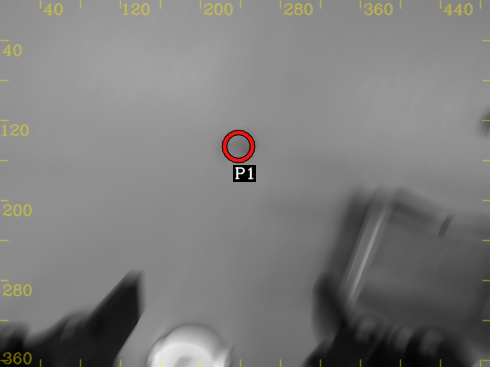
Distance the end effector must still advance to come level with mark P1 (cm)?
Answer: About 43.1 cm
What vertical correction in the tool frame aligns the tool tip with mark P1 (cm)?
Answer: Up 10.4 cm
